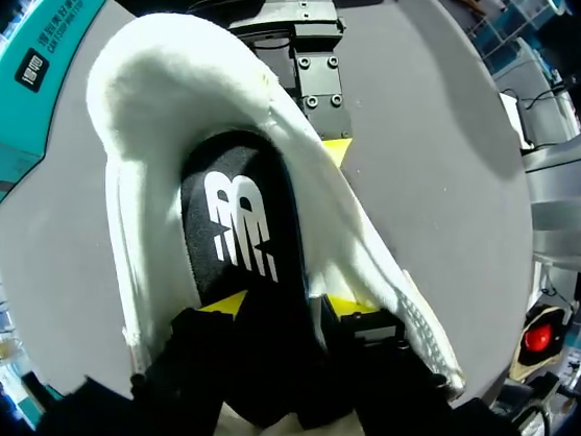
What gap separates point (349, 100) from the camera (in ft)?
0.495

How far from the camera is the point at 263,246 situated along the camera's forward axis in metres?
0.111

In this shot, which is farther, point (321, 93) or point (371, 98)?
point (371, 98)

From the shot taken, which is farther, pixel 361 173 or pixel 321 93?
pixel 361 173

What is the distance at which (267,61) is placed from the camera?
14.9cm

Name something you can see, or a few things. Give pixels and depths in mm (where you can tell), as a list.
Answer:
- black insole [241, 246]: 112 mm
- shoe [159, 79]

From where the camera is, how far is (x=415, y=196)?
15.1cm

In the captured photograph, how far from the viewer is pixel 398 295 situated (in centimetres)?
6.9

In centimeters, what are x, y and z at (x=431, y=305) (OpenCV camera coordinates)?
(11.9, 7.5, 15.0)

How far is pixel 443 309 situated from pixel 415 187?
11.4cm

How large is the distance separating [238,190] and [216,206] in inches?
0.55

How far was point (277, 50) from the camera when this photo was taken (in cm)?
14.9

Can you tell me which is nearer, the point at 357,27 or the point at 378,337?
the point at 378,337

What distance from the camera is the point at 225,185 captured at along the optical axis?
0.356 feet

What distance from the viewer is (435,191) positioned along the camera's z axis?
0.500 ft

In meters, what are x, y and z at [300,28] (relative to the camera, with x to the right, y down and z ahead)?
(0.004, -0.085, 0.072)

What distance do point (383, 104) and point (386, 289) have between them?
0.149m

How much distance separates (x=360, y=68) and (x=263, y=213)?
6.02 inches
